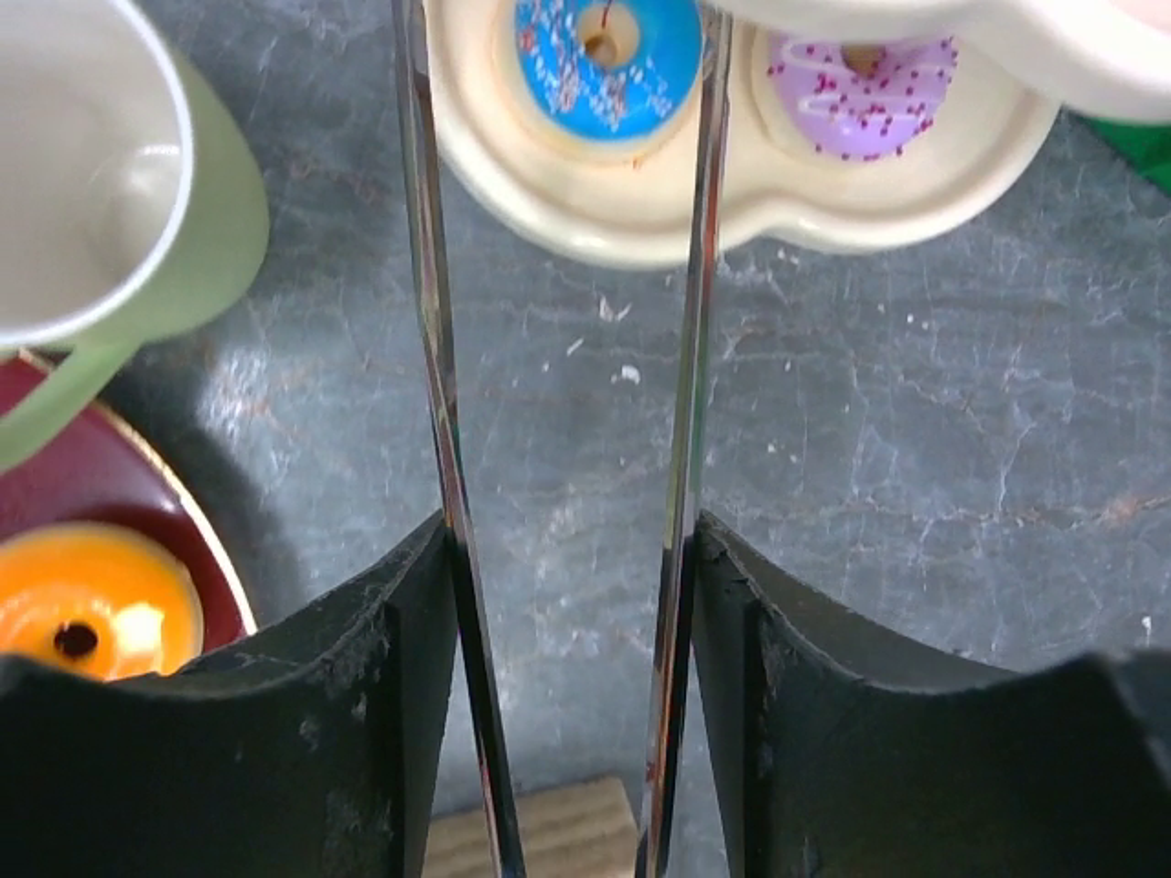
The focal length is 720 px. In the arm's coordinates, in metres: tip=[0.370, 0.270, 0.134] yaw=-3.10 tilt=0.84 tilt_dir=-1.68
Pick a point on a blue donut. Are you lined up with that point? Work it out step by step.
Blue donut: at (608, 44)
Going straight down, the gripper lands at: (520, 470)
Error right in the picture ≈ 0.025 m
Error up in the picture ≈ 0.138 m
Picture right, in the arm's axes = (cos(yaw), sin(yaw)) = (cos(-3.10), sin(-3.10)) = (-0.999, -0.042)
Picture up, in the arm's axes = (-sin(yaw), cos(yaw)) = (0.042, -0.999)
Move = error right * picture right + error up * picture up = 0.025 * (-0.999, -0.042) + 0.138 * (0.042, -0.999) = (-0.019, -0.139) m
New position = tip + move = (0.370, 0.270) + (-0.019, -0.139) = (0.351, 0.131) m
Distance to move = sqrt((-0.019)^2 + (-0.139)^2) = 0.140 m
Lined up (within 0.02 m)? 0.140 >= 0.02, so no
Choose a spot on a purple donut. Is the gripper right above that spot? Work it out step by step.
Purple donut: at (860, 83)
Going straight down, the gripper lands at: (520, 470)
Error right in the picture ≈ 0.112 m
Error up in the picture ≈ 0.131 m
Picture right, in the arm's axes = (cos(yaw), sin(yaw)) = (cos(-3.10), sin(-3.10)) = (-0.999, -0.042)
Picture up, in the arm's axes = (-sin(yaw), cos(yaw)) = (0.042, -0.999)
Move = error right * picture right + error up * picture up = 0.112 * (-0.999, -0.042) + 0.131 * (0.042, -0.999) = (-0.106, -0.136) m
New position = tip + move = (0.370, 0.270) + (-0.106, -0.136) = (0.264, 0.134) m
Distance to move = sqrt((-0.106)^2 + (-0.136)^2) = 0.172 m
Lined up (within 0.02 m)? 0.172 >= 0.02, so no
